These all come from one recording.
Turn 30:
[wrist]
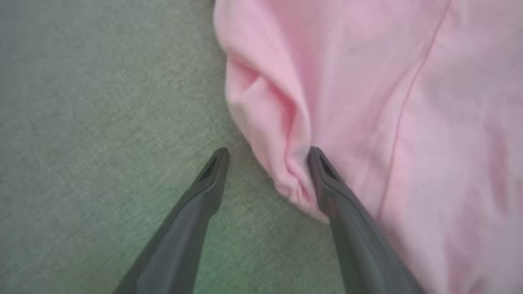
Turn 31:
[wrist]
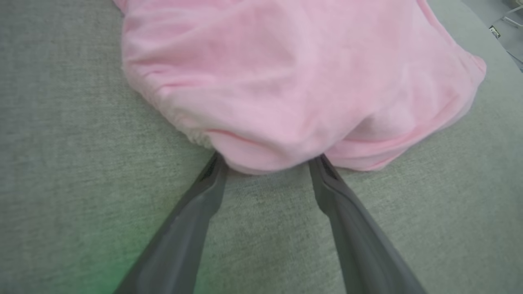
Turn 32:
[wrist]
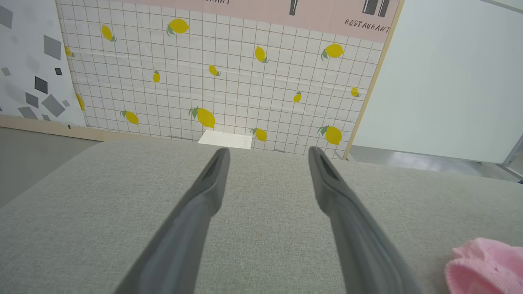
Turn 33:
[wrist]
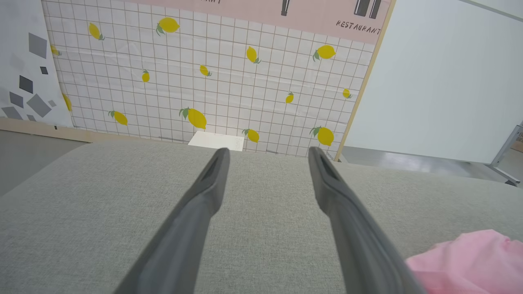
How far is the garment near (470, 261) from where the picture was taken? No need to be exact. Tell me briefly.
The garment near (470, 261) sits about 18 centimeters away.

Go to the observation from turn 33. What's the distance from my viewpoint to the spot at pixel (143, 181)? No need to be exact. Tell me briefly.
Roughly 29 centimeters.

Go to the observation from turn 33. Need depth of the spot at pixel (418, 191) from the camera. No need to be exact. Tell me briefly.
Close to 36 centimeters.

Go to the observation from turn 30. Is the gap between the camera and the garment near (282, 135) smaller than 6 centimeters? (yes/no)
no

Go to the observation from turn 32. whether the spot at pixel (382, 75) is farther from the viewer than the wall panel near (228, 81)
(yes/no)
yes

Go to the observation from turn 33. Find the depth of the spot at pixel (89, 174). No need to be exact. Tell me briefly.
Around 29 centimeters.

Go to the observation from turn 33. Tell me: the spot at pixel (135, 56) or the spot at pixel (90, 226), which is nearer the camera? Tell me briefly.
That's the spot at pixel (90, 226).

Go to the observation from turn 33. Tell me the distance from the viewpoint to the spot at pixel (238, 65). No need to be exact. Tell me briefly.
I'd say 77 centimeters.

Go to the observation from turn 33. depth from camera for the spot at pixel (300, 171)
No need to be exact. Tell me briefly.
37 centimeters or so.

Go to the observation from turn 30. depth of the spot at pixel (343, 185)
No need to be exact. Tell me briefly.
8 centimeters, roughly.

